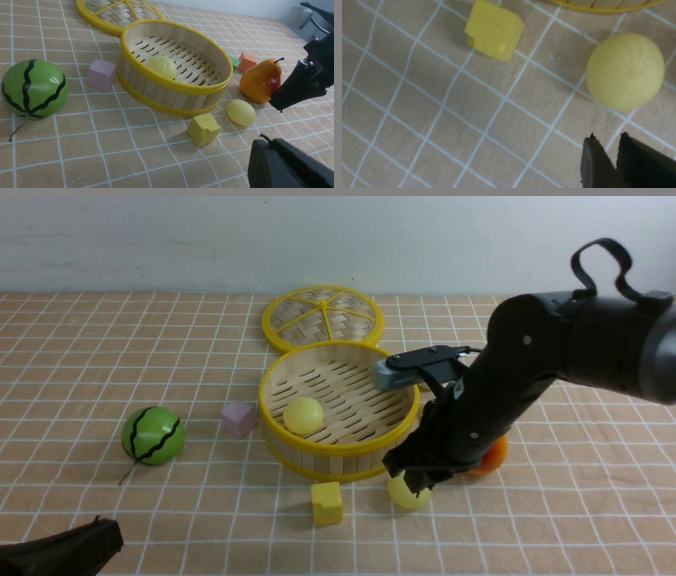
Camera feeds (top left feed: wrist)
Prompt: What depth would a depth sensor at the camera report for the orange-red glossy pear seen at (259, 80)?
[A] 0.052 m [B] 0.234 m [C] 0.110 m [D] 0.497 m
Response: [D] 0.497 m

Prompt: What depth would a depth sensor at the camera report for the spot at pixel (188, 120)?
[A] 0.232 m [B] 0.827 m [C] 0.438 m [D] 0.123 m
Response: [C] 0.438 m

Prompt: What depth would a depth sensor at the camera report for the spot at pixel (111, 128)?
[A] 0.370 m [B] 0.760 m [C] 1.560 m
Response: [A] 0.370 m

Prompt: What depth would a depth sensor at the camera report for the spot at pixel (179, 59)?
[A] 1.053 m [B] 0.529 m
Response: [B] 0.529 m

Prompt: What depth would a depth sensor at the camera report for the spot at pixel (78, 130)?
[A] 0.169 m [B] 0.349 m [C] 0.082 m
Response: [B] 0.349 m

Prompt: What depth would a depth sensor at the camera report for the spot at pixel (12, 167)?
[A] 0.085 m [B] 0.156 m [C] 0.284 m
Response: [C] 0.284 m

